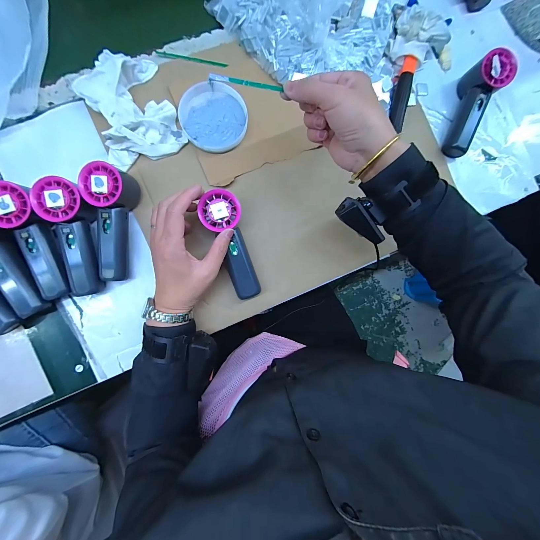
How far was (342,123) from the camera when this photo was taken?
0.252 meters

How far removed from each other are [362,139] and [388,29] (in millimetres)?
310

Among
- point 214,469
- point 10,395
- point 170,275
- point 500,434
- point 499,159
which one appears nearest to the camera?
point 500,434

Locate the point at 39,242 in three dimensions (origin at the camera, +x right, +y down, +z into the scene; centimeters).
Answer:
(-30.8, -3.7, 31.8)

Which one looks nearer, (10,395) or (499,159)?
(10,395)

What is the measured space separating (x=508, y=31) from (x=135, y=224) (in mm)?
743

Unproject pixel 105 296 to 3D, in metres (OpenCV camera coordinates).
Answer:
(-0.247, 0.039, 0.357)

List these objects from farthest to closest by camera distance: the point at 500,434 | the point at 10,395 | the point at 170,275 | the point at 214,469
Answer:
the point at 10,395 → the point at 170,275 → the point at 214,469 → the point at 500,434

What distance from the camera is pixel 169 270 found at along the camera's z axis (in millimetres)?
285

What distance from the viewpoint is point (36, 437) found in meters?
0.466

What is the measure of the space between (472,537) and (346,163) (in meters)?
0.305

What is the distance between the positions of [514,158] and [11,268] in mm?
817

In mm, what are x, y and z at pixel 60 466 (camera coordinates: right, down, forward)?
(-388, 365, 443)

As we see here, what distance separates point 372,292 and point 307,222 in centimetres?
89.8

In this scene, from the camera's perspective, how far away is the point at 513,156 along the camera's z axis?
0.431 metres

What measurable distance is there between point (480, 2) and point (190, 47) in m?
0.514

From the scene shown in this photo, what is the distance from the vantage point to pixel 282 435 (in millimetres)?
217

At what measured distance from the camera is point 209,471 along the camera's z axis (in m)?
0.206

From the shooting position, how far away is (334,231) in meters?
0.380

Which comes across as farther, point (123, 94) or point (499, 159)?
point (499, 159)

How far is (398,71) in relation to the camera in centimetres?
40.4

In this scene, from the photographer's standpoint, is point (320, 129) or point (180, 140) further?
point (180, 140)

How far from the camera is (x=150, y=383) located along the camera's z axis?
30.6 cm
